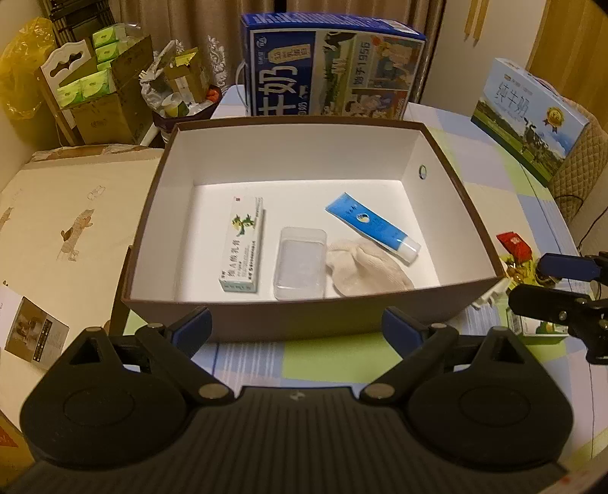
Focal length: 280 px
Tell me: the brown box @ <151, 212> or the point at <245, 310>, which is nearer the camera?
=> the point at <245, 310>
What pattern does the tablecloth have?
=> Colored checks or blocks
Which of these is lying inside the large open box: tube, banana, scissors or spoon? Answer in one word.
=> Tube
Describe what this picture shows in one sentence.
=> A black robot gripper is in front of an open box on a table, with a few small items inside the box and cartons and other household things around it.
